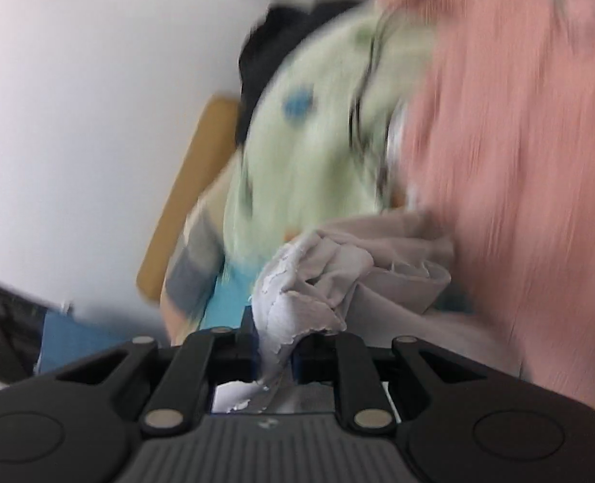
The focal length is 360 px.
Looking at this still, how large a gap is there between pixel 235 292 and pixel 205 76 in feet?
2.576

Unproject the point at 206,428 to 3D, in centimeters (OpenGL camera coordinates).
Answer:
(-1.5, -3.2, -5.4)

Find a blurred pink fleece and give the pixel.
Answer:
(529, 149)

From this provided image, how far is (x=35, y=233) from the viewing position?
1201 millimetres

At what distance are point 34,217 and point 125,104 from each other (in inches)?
24.14

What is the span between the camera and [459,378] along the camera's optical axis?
76 mm

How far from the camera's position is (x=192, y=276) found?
101.4 centimetres

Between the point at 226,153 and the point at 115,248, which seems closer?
the point at 226,153

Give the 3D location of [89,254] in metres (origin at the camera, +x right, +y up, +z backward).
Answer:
(-0.864, -0.058, -1.316)

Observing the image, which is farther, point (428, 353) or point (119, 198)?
point (119, 198)

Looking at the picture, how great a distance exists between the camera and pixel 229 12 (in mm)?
1074

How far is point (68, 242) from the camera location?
126.6 centimetres

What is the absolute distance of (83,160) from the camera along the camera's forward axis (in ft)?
3.775

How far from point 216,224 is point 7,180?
95.1cm

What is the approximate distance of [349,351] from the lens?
8.8 centimetres

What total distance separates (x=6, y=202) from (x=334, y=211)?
1.406 metres

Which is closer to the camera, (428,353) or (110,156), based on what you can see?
(428,353)

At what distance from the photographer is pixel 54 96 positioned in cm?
101.0
